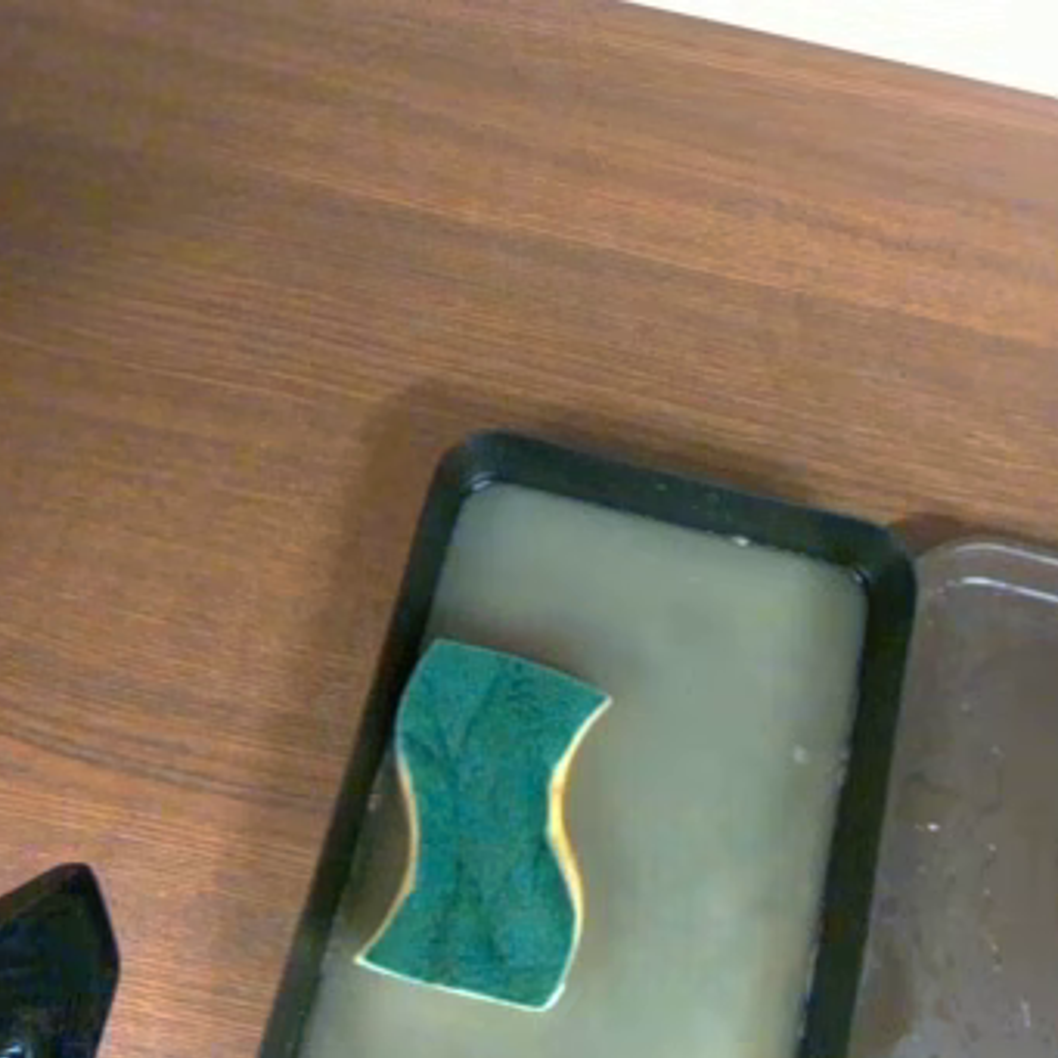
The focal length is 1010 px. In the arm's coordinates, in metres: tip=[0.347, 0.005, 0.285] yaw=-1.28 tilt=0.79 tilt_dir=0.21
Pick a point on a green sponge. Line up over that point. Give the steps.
Green sponge: at (479, 932)
Spot straight below the gripper: (543, 906)
Offset right in the image ≈ -0.021 m
Offset up in the image ≈ -0.008 m
Image right, in the arm's axes = (cos(yaw), sin(yaw)) = (cos(-1.28), sin(-1.28)) = (0.287, -0.958)
Image up, in the arm's axes = (-sin(yaw), cos(yaw)) = (0.958, 0.287)
Move = offset right × image right + offset up × image up = -0.021 × (0.287, -0.958) + (-0.008) × (0.958, 0.287) = (-0.014, 0.018) m
New position = tip + move = (0.347, 0.005) + (-0.014, 0.018) = (0.333, 0.023) m
Length of the move = √((-0.014)² + 0.018²) = 0.023 m
Already lined up (within 0.02 m)? 0.023 ≥ 0.02, so no
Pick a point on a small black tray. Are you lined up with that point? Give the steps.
Small black tray: at (516, 460)
Spot straight below the gripper: (543, 906)
Offset right in the image ≈ -0.014 m
Offset up in the image ≈ 0.171 m
Image right, in the arm's axes = (cos(yaw), sin(yaw)) = (cos(-1.28), sin(-1.28)) = (0.287, -0.958)
Image up, in the arm's axes = (-sin(yaw), cos(yaw)) = (0.958, 0.287)
Move = offset right × image right + offset up × image up = -0.014 × (0.287, -0.958) + 0.171 × (0.958, 0.287) = (0.160, 0.062) m
New position = tip + move = (0.347, 0.005) + (0.160, 0.062) = (0.507, 0.067) m
Length of the move = √(0.160² + 0.062²) = 0.172 m
Lined up (within 0.02 m)? 0.172 ≥ 0.02, so no
